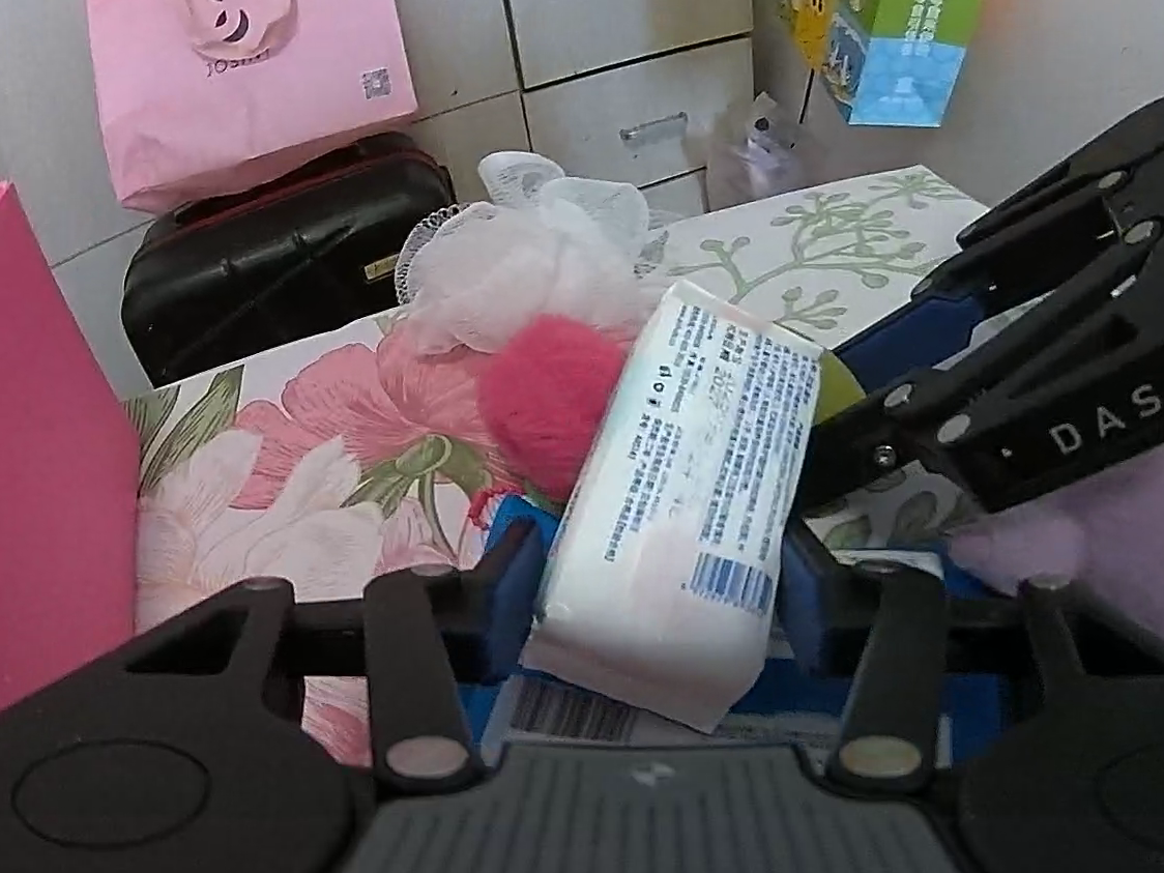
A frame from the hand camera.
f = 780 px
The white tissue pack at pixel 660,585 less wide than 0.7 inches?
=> No.
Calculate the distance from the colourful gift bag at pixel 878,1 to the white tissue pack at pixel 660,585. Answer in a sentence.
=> Measured in 3D, the distance from the colourful gift bag at pixel 878,1 to the white tissue pack at pixel 660,585 is 24 inches.
